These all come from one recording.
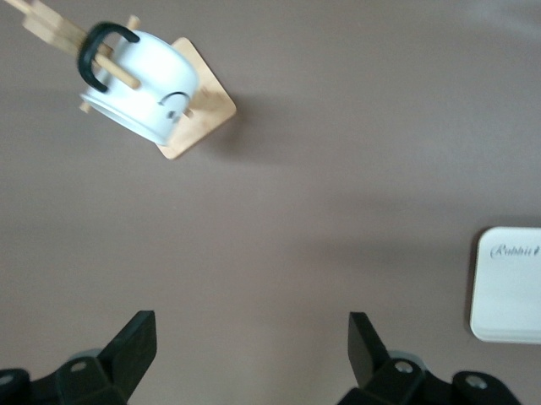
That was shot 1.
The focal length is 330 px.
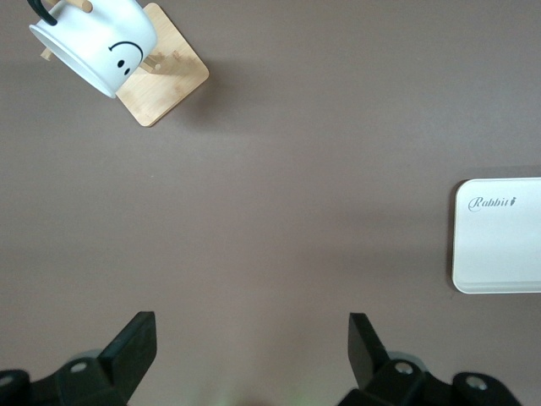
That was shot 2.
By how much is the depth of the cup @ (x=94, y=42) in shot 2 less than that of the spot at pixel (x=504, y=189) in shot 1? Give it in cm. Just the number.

27.9

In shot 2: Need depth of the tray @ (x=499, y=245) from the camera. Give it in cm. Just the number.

62.1

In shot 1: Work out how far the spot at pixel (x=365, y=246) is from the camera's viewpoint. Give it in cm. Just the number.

62.0

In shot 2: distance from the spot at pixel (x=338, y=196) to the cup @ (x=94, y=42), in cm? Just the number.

44.8

